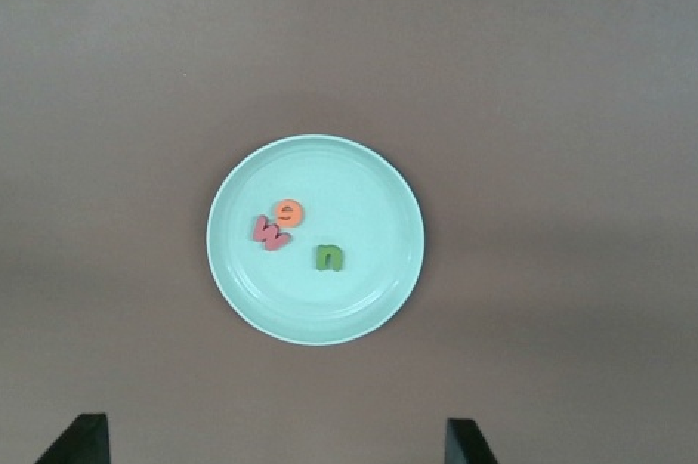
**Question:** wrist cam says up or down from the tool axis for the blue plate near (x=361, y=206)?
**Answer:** To point right at the blue plate, the image-frame shift for the gripper is up.

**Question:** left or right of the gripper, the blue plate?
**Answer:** To line up with the blue plate, the gripper must shift right.

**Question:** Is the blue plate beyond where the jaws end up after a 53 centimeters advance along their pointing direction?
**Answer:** no

